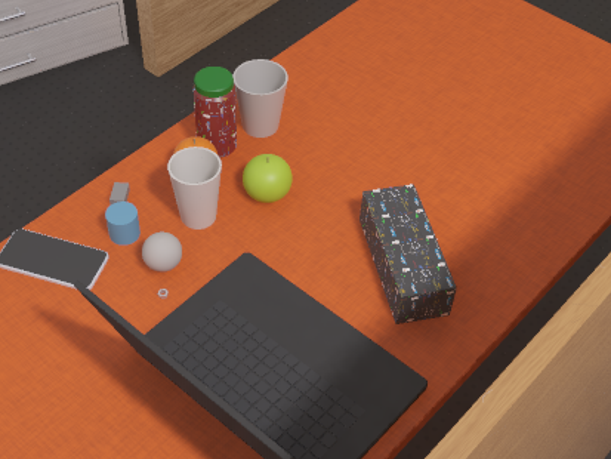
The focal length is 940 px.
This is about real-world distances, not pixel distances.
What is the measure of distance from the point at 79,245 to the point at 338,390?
448 millimetres

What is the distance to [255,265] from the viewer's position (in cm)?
136.3

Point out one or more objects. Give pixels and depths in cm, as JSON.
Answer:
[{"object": "laptop", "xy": [278, 372], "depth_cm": 124.5}, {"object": "ball", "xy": [161, 252], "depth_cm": 132.3}, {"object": "box", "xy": [406, 253], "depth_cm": 131.9}, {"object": "cup", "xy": [201, 196], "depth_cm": 135.5}]

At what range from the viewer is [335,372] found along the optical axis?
4.099 feet

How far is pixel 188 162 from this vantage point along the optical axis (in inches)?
54.86

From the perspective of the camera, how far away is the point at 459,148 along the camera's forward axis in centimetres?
155.6

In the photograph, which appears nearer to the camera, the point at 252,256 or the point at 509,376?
the point at 509,376

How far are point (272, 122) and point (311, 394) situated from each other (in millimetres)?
503

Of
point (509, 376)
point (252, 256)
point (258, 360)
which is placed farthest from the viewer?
point (252, 256)

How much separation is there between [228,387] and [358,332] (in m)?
0.197

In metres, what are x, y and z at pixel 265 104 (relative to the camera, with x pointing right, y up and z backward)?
(-0.063, 0.198, -1.490)

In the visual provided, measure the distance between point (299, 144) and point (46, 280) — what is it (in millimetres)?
469

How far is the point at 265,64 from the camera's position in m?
1.529

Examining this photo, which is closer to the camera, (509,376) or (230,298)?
(509,376)

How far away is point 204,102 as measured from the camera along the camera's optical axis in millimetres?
1428

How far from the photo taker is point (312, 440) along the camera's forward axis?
3.874 ft

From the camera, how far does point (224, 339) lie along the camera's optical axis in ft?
4.184

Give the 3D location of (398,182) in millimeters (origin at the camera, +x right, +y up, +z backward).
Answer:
(148, 74, -1500)
